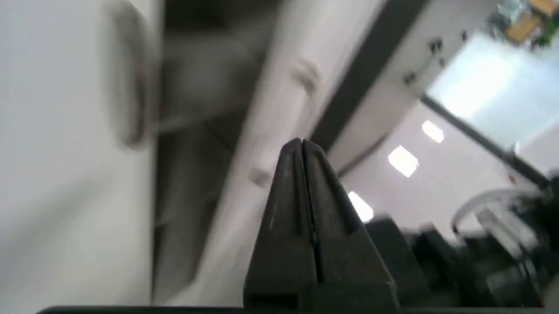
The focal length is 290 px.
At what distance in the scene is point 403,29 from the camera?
448 millimetres

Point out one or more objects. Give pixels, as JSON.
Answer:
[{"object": "single black wedge", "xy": [302, 161]}]
